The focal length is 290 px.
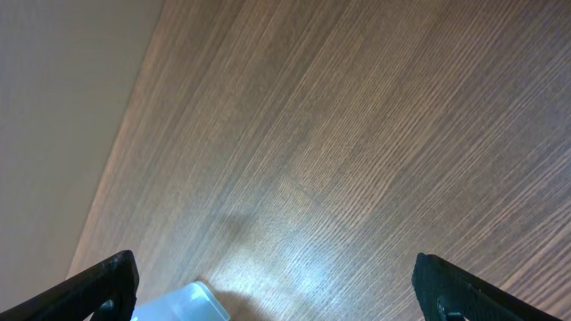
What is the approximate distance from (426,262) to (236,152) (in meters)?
0.294

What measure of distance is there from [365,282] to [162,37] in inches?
16.22

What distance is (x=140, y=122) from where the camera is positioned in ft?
1.455

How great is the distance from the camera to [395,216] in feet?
0.914

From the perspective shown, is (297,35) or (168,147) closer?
(297,35)

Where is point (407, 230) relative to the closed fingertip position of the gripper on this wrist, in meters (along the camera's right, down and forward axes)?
(0.119, 0.033, 0.180)

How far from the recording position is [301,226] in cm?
32.5

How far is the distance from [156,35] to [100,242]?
367mm

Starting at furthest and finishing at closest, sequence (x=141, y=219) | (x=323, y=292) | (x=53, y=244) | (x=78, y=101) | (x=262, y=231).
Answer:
(x=53, y=244) > (x=141, y=219) > (x=78, y=101) > (x=262, y=231) > (x=323, y=292)

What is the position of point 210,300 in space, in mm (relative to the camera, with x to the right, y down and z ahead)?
(-97, 188, 383)

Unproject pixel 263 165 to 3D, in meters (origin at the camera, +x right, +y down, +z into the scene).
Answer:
(-0.023, 0.007, 0.344)

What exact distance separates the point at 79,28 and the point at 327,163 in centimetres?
34.8

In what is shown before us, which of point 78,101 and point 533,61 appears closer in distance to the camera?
point 533,61

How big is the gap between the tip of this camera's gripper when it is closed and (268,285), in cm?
28.0

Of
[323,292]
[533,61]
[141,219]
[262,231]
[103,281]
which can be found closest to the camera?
[103,281]

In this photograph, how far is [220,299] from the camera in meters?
0.385

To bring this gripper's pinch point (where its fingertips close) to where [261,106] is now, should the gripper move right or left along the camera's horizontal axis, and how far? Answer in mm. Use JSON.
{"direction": "left", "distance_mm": 25}

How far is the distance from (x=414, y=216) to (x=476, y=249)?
56mm

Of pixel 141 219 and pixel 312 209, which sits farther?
pixel 141 219

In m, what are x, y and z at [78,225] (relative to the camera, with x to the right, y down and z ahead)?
(-0.374, 0.120, 0.523)

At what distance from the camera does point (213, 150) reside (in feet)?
1.240

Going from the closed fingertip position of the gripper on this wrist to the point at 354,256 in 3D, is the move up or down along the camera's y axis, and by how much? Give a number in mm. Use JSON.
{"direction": "down", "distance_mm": 66}

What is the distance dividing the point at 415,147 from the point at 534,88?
0.098 meters

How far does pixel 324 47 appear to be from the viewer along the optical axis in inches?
11.95

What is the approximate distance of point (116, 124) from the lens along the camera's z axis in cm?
46.4

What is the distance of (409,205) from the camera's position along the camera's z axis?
10.74 inches

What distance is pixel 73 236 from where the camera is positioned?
530mm
